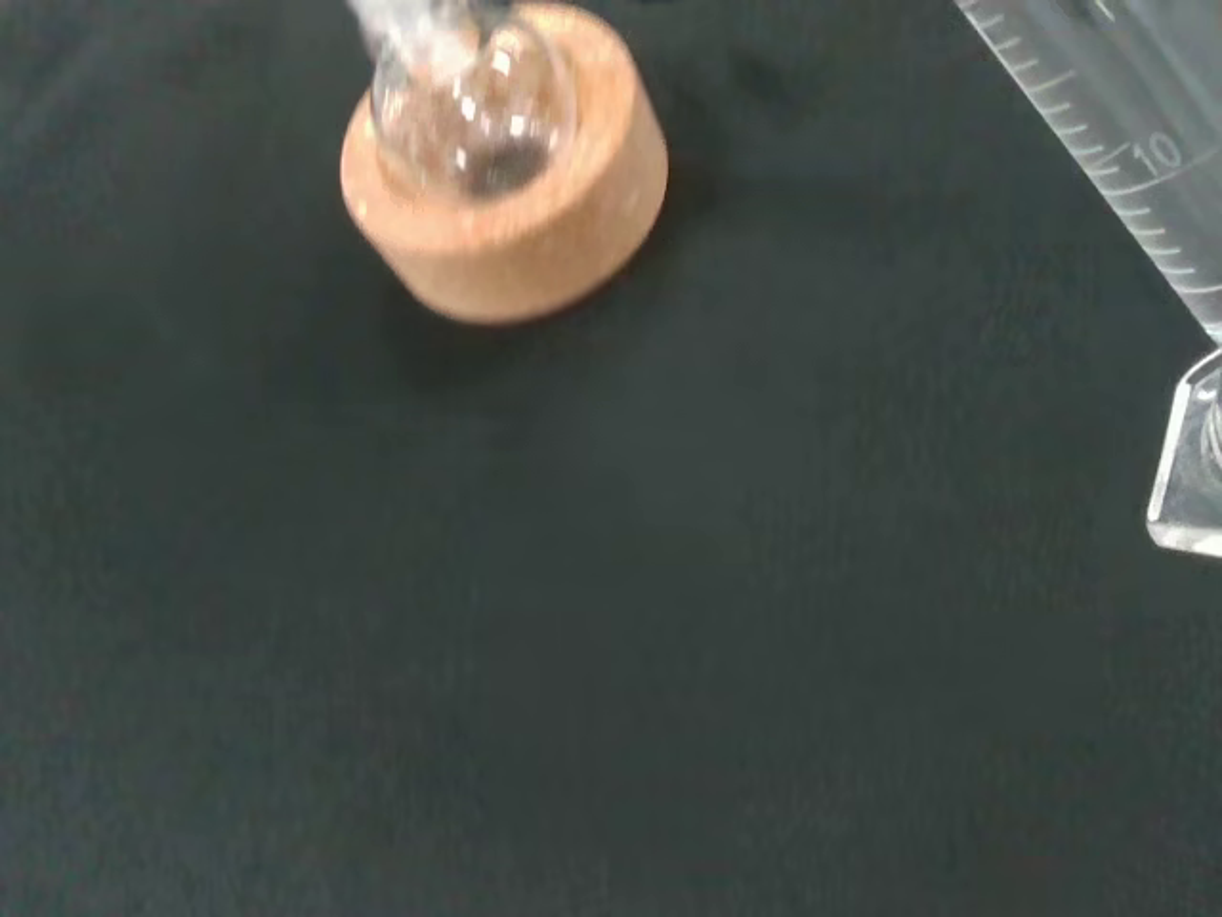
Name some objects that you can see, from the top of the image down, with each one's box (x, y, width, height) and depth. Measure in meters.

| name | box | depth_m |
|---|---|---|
| clear glass flask | [351, 0, 226, 204] | 0.270 |
| round cork stand | [340, 4, 328, 321] | 0.277 |

